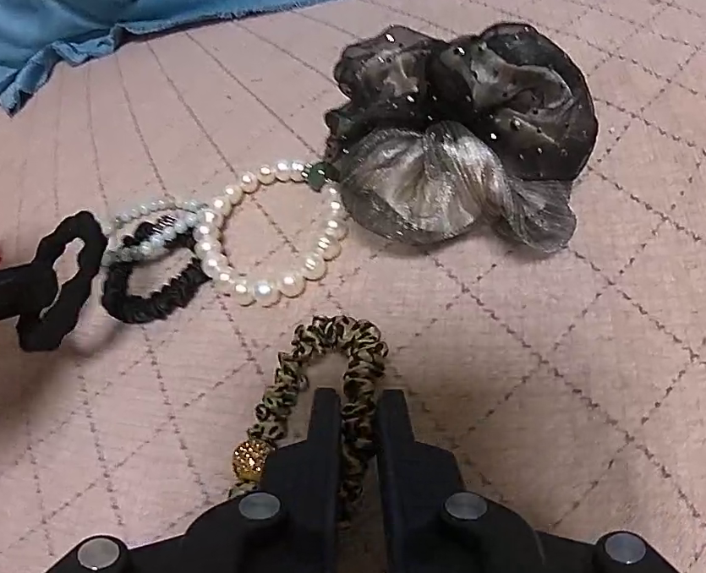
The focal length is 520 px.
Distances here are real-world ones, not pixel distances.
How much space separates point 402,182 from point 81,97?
0.37 metres

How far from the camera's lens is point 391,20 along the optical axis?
0.914 ft

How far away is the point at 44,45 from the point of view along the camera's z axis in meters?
0.47

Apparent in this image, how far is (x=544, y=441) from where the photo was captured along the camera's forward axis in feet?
0.40

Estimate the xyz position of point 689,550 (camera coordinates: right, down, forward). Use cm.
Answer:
(7.9, 6.3, 9.1)

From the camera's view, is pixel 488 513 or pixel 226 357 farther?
pixel 226 357

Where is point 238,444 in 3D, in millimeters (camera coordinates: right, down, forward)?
(-33, 46, 143)

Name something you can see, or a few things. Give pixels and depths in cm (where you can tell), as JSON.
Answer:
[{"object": "pearl bracelet", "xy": [267, 236]}, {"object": "big grey-black scrunchie", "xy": [462, 133], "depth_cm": 15.3}, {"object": "leopard-print hair tie", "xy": [334, 352]}, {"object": "black scrunchie", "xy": [147, 306], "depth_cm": 19.5}]

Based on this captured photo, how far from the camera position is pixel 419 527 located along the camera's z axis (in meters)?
0.08

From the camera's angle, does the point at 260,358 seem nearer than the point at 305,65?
Yes

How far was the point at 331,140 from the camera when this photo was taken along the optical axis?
18.2 cm

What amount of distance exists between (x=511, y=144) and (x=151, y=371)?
0.15 metres

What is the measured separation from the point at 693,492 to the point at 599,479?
2.5cm

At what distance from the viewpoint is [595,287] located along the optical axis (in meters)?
0.14

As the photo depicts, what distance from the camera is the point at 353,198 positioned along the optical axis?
17.0 cm

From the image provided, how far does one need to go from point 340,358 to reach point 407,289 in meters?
0.03

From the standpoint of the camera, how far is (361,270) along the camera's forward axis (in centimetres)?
17.6

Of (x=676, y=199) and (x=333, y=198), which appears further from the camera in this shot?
(x=333, y=198)
